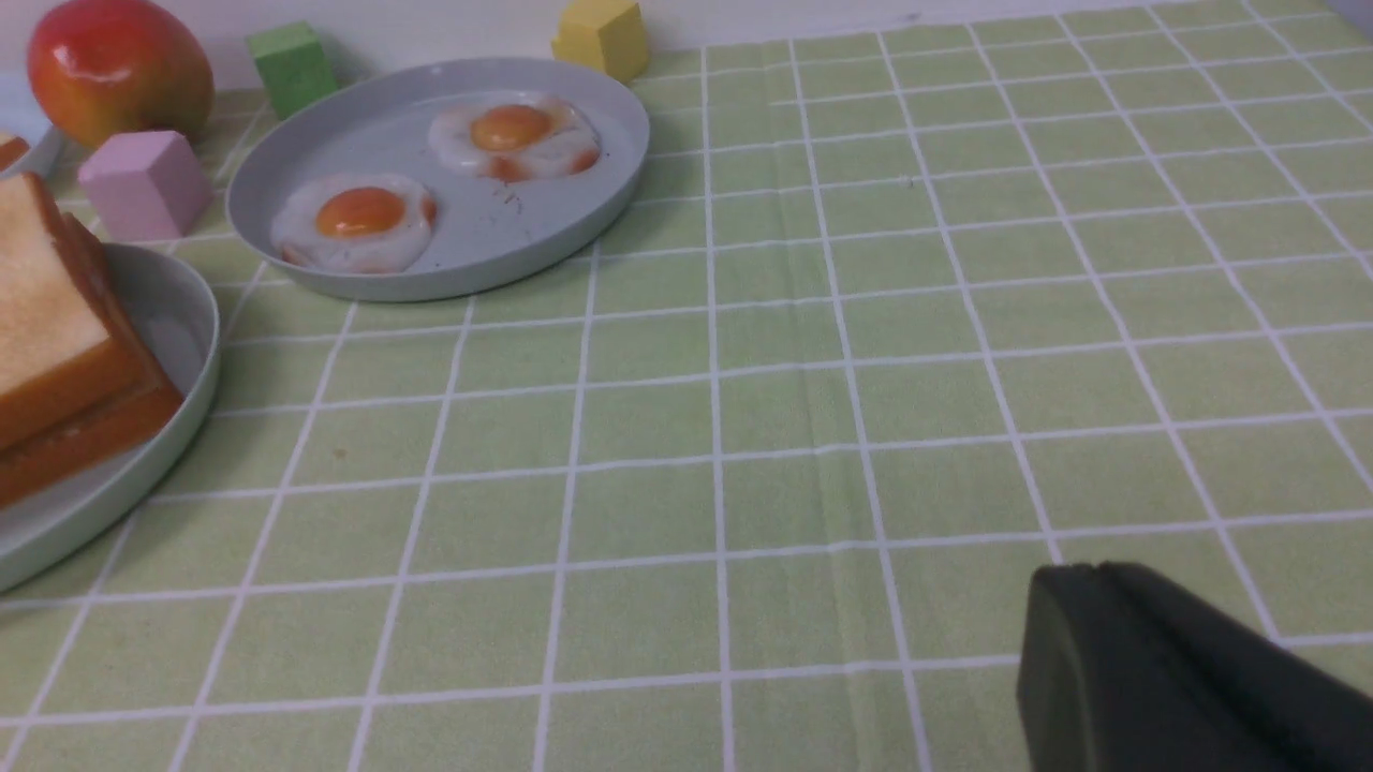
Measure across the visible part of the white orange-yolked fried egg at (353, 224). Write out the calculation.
Actual span ≈ 7.2 cm
Opposite edges: (272, 224), (432, 224)
Span in pixels = 432 − 272 = 160 px
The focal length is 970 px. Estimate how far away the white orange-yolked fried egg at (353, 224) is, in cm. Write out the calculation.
Depth = focal length × actual span / span in pixels = 970 × 7.2 / 160 = 43.6 cm
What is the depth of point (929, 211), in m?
0.41
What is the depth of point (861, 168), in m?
0.44
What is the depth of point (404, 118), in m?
0.50
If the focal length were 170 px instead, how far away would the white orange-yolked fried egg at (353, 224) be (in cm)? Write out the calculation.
Depth = focal length × actual span / span in pixels = 170 × 7.2 / 160 = 7.7 cm
